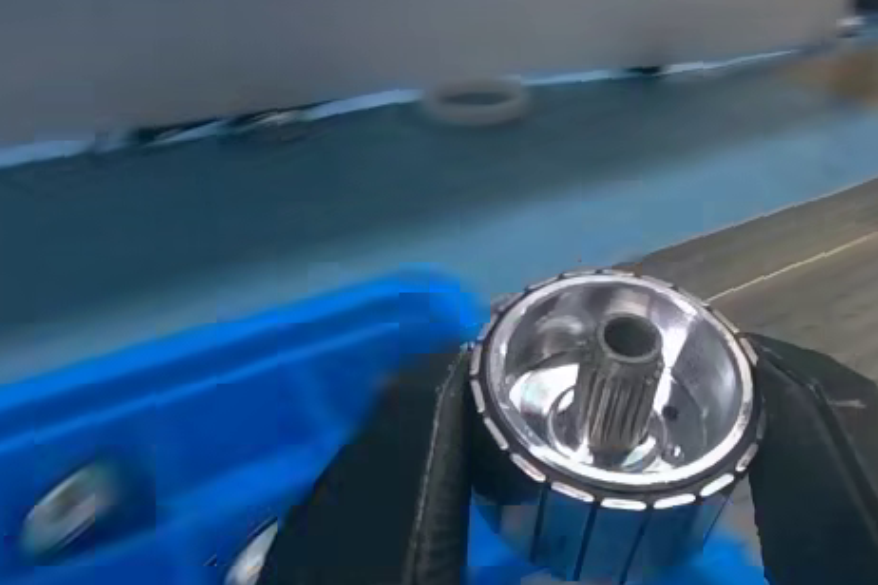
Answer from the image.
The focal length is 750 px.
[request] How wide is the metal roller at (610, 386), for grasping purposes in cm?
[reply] To grasp the metal roller at (610, 386), the gripper must open about 3.4 cm.
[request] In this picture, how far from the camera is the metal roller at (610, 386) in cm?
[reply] The range from the camera to the metal roller at (610, 386) is 9.1 cm.
